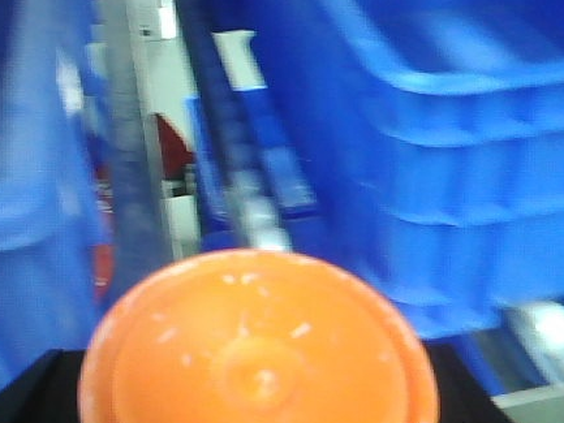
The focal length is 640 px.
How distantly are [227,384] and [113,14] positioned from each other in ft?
1.945

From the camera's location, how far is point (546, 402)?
329mm

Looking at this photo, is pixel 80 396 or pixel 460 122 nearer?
pixel 80 396

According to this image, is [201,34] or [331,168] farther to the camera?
[201,34]

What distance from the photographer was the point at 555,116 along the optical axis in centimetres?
29.0

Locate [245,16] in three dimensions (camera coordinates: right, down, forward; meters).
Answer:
(-0.036, -0.192, 0.627)

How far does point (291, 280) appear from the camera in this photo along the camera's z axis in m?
0.095

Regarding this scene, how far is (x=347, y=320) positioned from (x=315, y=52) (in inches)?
12.40

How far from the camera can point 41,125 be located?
9.15 inches

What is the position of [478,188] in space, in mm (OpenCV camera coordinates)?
(92, -11, 312)

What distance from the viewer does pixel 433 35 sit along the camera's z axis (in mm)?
669

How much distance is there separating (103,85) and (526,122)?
0.357 metres

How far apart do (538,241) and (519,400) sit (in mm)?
81

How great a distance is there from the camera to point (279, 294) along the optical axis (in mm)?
93

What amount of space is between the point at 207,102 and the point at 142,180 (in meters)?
0.137

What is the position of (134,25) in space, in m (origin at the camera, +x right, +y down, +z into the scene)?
(-0.143, -0.181, 0.614)

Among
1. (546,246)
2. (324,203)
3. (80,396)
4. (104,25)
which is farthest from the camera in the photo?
(104,25)

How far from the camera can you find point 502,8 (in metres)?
0.694

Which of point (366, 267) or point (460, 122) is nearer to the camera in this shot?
point (460, 122)

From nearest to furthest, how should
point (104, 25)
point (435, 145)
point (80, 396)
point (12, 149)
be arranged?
point (80, 396)
point (12, 149)
point (435, 145)
point (104, 25)

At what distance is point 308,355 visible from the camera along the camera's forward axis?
8.7cm

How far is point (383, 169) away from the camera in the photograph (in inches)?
12.63
